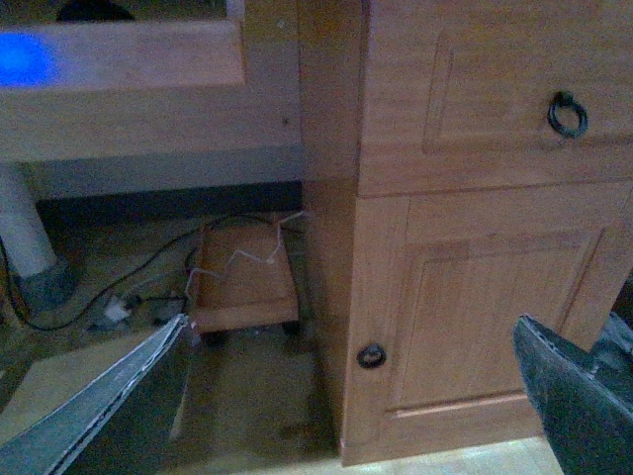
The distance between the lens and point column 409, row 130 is 372 millimetres.
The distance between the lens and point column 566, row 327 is 571 millimetres.
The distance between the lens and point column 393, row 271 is 468 millimetres.
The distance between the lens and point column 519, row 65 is 360 millimetres.
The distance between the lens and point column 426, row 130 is 375 millimetres.
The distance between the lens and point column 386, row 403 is 602 millimetres.
